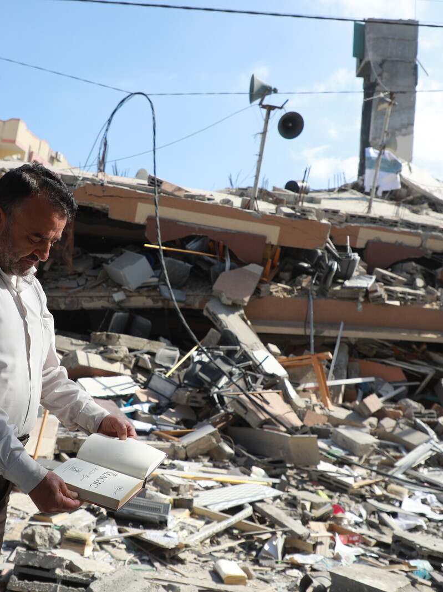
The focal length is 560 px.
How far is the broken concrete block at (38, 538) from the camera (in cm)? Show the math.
Endpoints: (20, 537), (61, 537)
Real span ≈ 27.7 cm
Apparent span = 61 − 20 = 41 px
Depth = focal length × real span / apparent span = 560 × 27.7 / 41 = 378.3 cm
